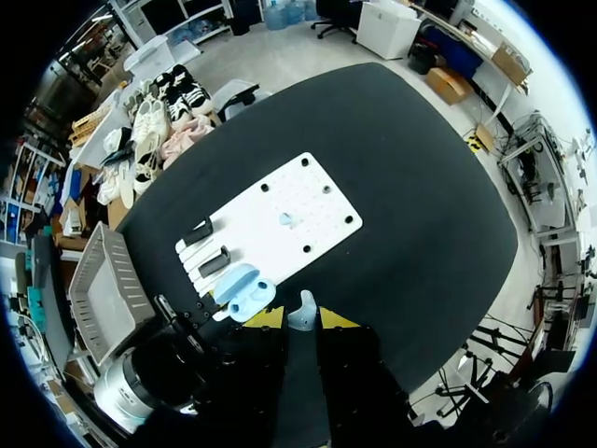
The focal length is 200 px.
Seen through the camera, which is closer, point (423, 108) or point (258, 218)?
point (258, 218)

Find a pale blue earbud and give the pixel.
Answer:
(300, 313)

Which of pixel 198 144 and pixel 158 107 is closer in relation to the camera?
pixel 198 144

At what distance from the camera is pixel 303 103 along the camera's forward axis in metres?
0.351

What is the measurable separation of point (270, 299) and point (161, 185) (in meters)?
0.365

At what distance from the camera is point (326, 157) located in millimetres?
330

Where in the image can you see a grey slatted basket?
(105,290)

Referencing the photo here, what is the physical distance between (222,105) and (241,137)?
1261mm

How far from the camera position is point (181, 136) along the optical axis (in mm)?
536

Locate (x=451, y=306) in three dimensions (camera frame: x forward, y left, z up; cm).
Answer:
(28.9, -29.7, -14.4)

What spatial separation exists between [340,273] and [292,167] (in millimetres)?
192

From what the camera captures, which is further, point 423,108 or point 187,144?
point 187,144

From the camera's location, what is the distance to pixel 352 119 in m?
0.342

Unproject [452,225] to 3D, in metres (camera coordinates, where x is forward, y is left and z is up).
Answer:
(0.310, -0.300, 0.018)

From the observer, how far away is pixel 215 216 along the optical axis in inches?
12.35

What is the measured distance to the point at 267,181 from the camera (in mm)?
319

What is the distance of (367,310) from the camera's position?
0.295m

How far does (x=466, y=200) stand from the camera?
316 millimetres

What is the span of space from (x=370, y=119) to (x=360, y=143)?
7.5 centimetres
